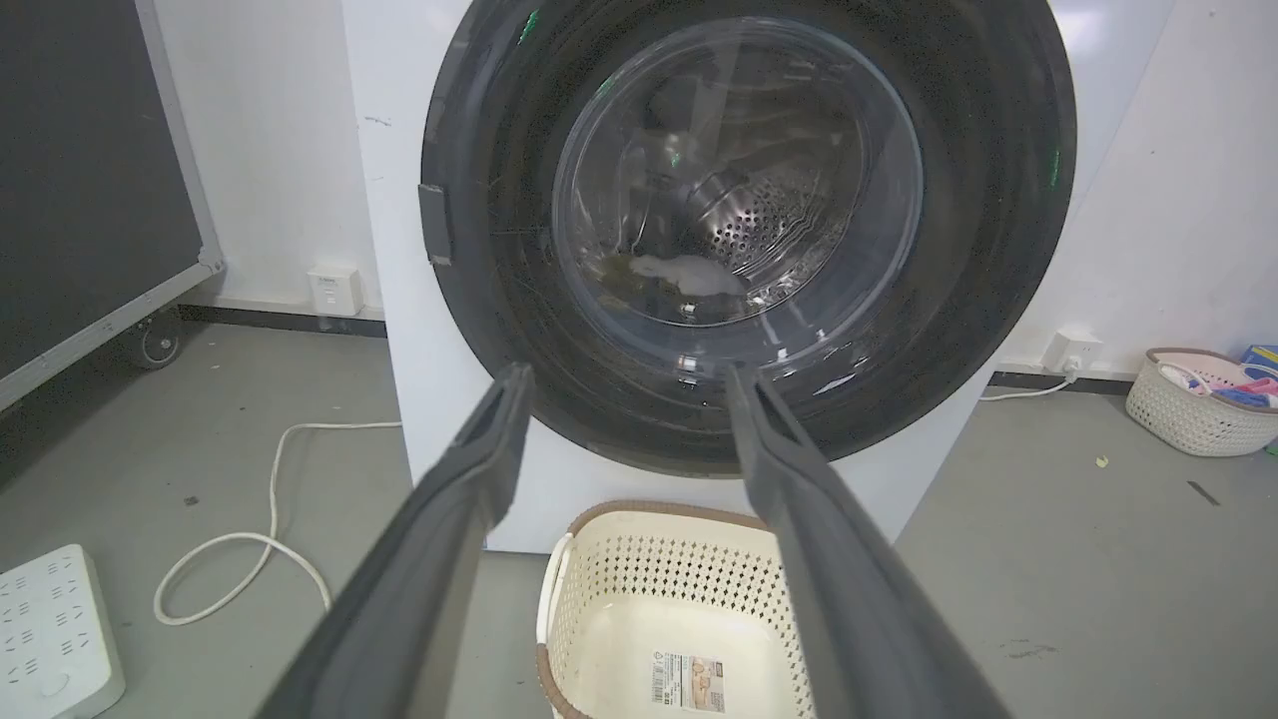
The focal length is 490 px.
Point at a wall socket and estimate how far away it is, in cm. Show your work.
Location: (1075, 343)
Opposite edges: (1046, 350), (1099, 350)
Apparent span = 1099 − 1046 = 53 px
Physical span ≈ 11.8 cm
Depth = focal length × physical span / apparent span = 490 × 11.8 / 53 = 109.1 cm
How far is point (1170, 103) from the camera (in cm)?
85.6
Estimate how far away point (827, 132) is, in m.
0.401
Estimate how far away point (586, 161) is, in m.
0.409
